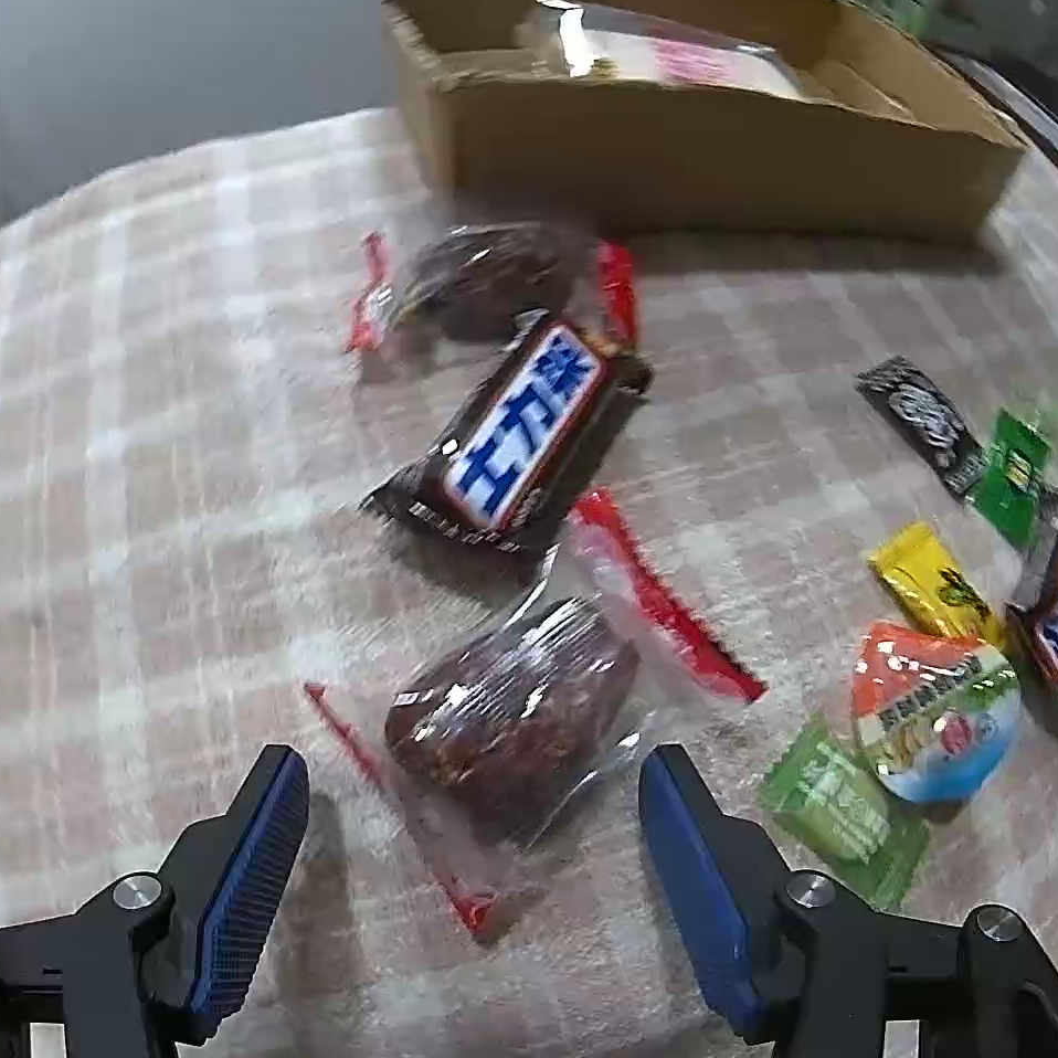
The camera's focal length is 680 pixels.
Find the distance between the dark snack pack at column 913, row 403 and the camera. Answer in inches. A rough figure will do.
7in
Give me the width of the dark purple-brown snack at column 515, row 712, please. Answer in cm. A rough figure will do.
5cm
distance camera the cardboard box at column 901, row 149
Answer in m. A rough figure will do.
0.17m
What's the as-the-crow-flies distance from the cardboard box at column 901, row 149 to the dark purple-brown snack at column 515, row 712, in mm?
231mm
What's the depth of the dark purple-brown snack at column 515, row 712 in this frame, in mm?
124mm
